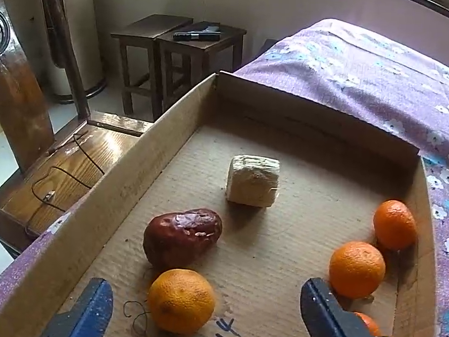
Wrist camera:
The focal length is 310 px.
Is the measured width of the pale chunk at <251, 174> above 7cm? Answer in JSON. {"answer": false}
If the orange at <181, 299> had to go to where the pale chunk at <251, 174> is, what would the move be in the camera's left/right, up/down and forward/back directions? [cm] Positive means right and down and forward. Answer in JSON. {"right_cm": 3.9, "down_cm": -6.1, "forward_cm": 5.1}
